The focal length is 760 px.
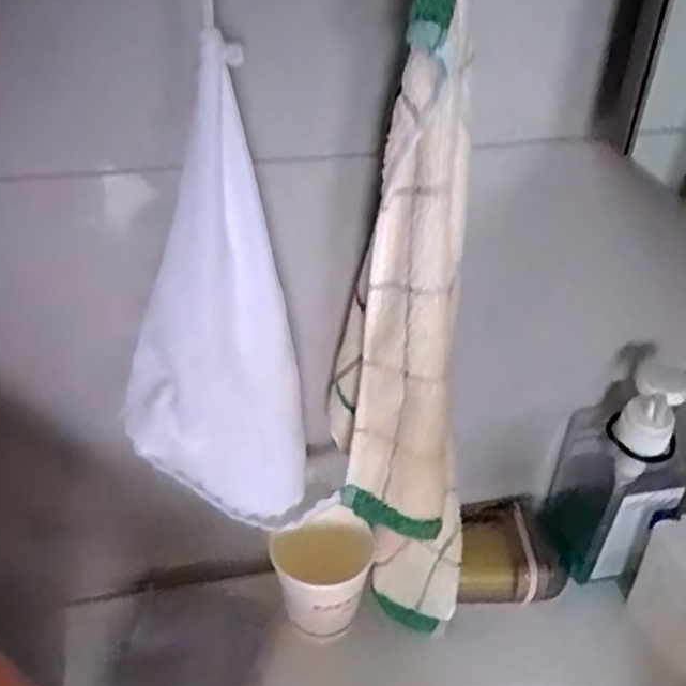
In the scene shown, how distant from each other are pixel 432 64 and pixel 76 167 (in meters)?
0.17

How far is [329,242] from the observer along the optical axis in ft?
1.43

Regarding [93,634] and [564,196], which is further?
[93,634]

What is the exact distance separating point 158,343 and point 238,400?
5.7cm

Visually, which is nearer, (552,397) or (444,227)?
(444,227)

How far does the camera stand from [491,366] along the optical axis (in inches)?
20.95

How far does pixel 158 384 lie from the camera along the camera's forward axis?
414 mm

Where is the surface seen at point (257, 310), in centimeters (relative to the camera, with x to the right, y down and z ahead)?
(-4.5, -1.7, 40.1)

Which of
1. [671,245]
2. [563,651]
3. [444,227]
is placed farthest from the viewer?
[563,651]

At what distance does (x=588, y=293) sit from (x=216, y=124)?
0.960 ft

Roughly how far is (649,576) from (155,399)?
14.37 inches

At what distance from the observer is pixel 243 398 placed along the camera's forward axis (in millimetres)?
428

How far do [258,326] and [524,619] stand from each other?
0.33 m

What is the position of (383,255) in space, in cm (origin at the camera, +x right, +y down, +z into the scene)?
(2.1, -4.5, 39.3)

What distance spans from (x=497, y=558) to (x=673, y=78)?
0.36m

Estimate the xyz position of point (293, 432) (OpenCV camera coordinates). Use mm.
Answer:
(-29, 53, 454)

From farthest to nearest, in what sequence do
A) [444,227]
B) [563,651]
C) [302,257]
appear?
1. [563,651]
2. [302,257]
3. [444,227]

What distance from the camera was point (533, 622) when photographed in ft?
1.88

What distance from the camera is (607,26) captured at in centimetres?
39.7

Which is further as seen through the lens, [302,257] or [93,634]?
[93,634]

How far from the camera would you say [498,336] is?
516mm

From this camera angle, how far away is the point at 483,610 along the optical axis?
0.57m

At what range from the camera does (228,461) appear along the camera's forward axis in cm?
44.8
